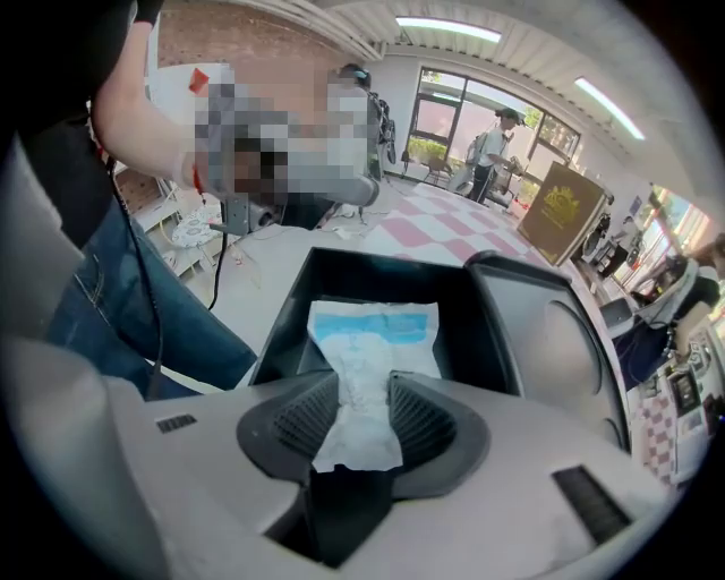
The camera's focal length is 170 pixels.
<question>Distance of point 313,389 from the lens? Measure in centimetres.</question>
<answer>approximately 7.8 centimetres</answer>
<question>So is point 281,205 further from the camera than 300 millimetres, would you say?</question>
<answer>no</answer>
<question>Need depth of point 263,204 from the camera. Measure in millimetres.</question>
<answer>approximately 149 millimetres</answer>
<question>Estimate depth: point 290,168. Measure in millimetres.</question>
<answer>approximately 115 millimetres</answer>
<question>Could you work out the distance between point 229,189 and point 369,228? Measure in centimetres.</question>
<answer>approximately 193.2 centimetres</answer>
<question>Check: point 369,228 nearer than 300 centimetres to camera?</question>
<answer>yes</answer>
